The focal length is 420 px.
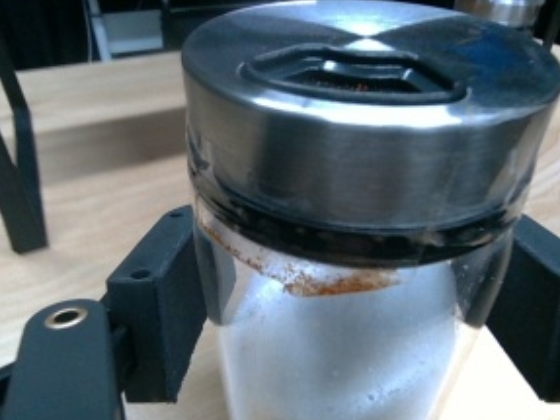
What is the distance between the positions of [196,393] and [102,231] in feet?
0.381

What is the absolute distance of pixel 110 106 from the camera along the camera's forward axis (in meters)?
0.376

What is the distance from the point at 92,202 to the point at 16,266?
5.9 centimetres

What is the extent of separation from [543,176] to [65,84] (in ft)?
1.403

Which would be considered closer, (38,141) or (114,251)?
(114,251)

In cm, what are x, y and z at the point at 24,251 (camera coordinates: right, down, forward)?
(-13.1, 2.1, 22.0)

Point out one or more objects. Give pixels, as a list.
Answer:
- wide brushed-metal lid (371, 98)

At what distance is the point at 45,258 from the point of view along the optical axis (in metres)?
0.217

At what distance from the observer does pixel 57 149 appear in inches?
12.17

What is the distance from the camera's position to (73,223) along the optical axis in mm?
240

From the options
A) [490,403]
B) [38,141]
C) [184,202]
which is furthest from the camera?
[38,141]

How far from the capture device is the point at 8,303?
0.632 feet

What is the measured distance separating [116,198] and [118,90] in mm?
187

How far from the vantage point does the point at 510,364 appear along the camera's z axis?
0.570 ft

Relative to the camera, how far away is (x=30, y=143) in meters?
0.313

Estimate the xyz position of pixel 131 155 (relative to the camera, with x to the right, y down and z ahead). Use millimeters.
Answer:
(-106, -39, 306)

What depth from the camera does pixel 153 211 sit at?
25.2cm
